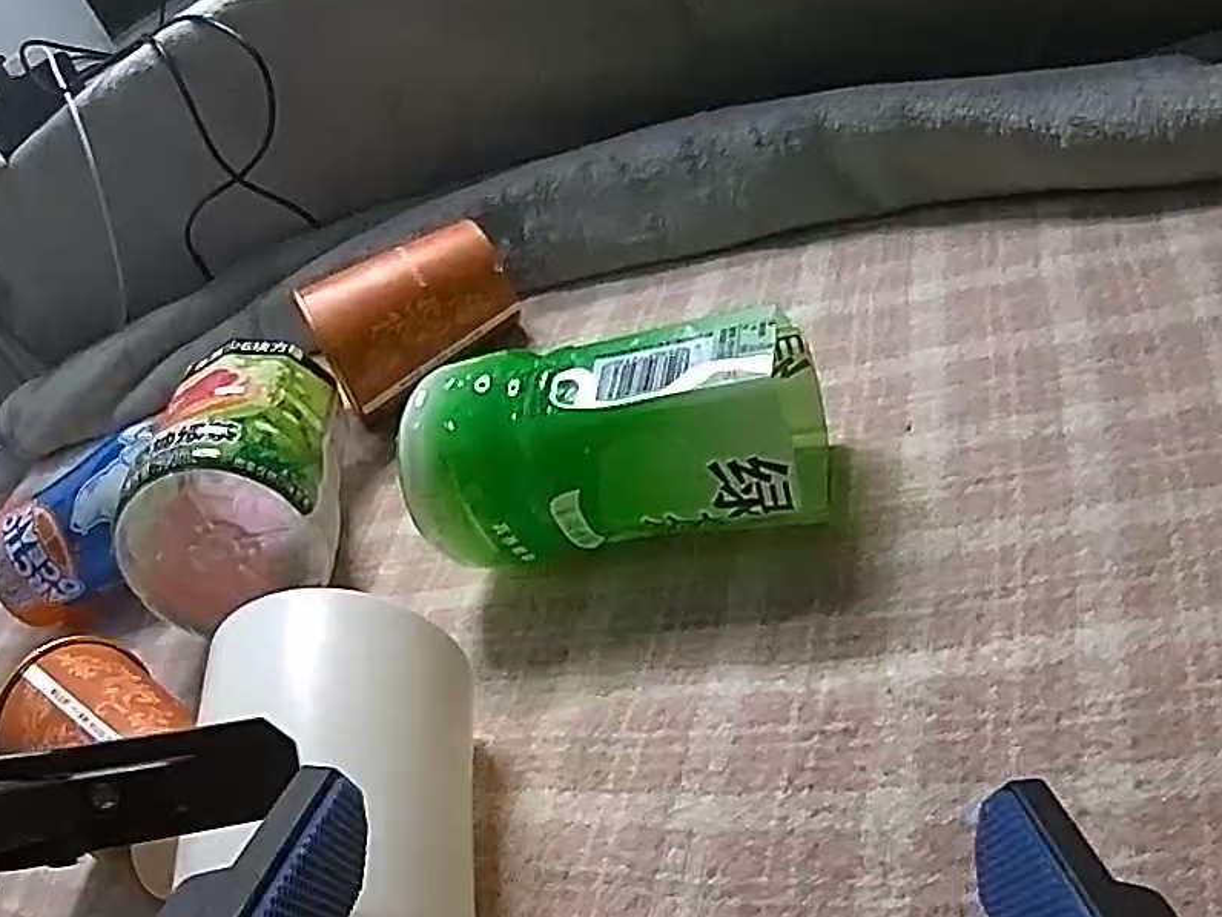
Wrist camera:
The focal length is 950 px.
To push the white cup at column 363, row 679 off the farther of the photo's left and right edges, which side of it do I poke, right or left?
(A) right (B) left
B
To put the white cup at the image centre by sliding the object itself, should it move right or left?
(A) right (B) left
A
